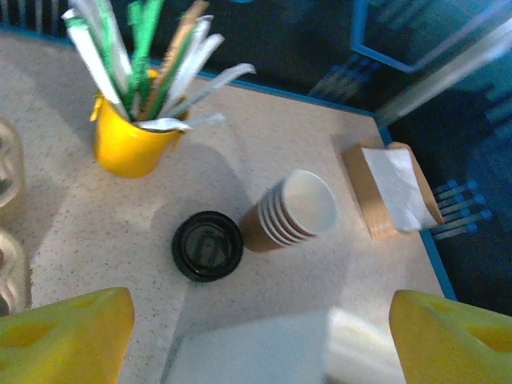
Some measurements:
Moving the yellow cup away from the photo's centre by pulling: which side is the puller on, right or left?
Left.
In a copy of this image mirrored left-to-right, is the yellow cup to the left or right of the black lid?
Right.
